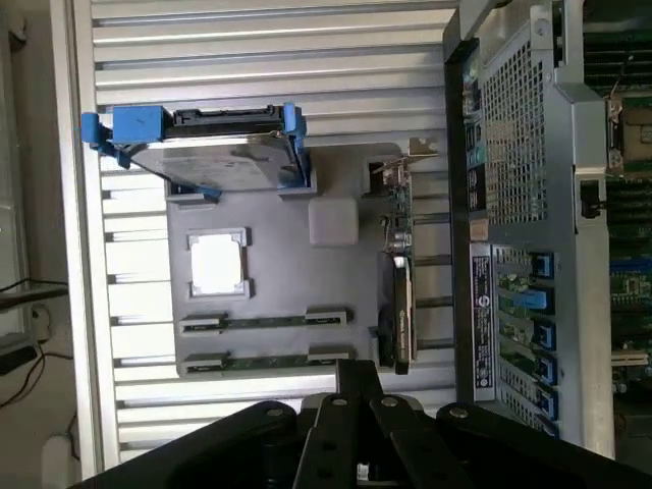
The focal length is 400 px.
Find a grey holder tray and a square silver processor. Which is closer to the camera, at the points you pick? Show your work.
Grey holder tray: pixel (336, 218), depth ≈ 22.9 cm
Square silver processor: pixel (216, 263), depth ≈ 35.4 cm
Comparison: 22.9 < 35.4
Answer: grey holder tray
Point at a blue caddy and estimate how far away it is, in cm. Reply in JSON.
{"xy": [205, 148], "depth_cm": 22.9}
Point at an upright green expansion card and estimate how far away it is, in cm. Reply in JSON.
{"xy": [397, 276], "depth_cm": 29.4}
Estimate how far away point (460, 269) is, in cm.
36.0
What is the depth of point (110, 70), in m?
0.38
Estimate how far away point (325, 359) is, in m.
0.35
